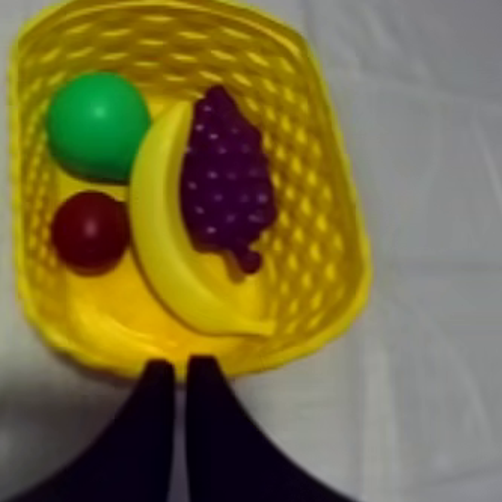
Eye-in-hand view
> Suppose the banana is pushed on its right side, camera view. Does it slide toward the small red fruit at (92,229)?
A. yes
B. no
A. yes
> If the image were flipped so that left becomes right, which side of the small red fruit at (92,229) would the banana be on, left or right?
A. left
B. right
A. left
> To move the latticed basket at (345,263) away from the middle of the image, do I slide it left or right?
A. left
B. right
B. right
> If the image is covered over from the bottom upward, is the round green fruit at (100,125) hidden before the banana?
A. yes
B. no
B. no
